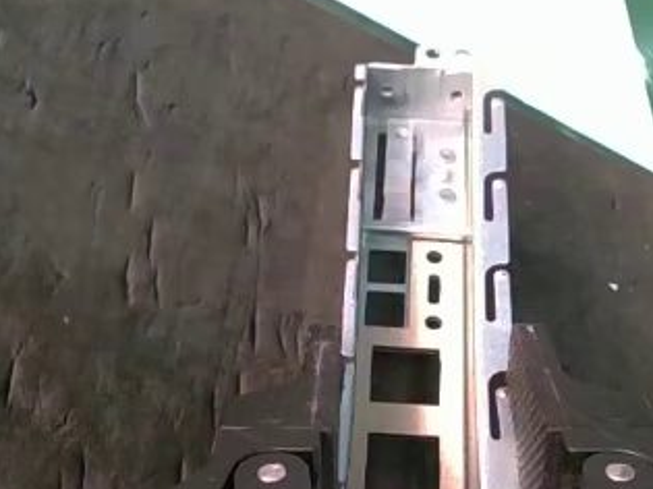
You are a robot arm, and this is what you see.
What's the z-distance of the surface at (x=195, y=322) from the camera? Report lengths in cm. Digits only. 19.4
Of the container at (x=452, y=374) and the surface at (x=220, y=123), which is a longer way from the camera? surface at (x=220, y=123)
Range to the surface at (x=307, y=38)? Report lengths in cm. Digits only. 26.0
